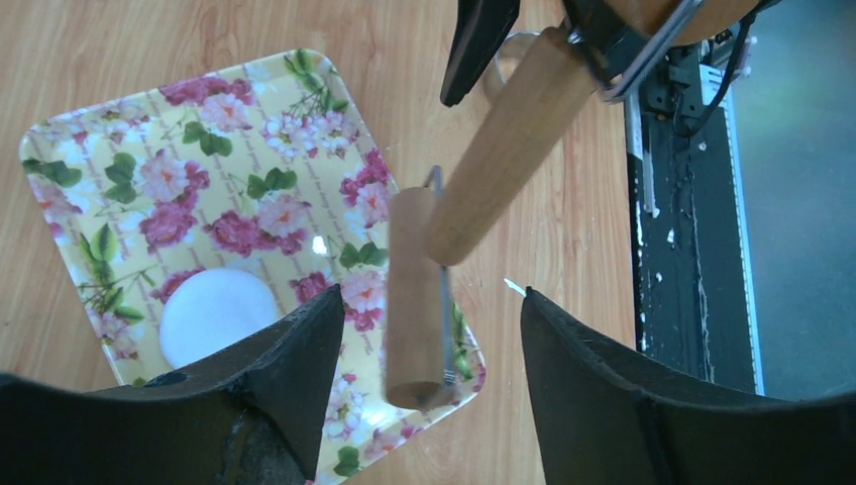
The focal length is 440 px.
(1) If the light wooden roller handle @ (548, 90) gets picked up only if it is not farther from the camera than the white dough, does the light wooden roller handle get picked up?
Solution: yes
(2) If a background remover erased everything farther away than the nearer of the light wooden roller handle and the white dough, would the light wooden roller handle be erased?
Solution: no
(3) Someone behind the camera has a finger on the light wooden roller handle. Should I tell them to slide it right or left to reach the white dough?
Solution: left
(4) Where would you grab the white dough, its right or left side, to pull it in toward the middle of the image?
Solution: right
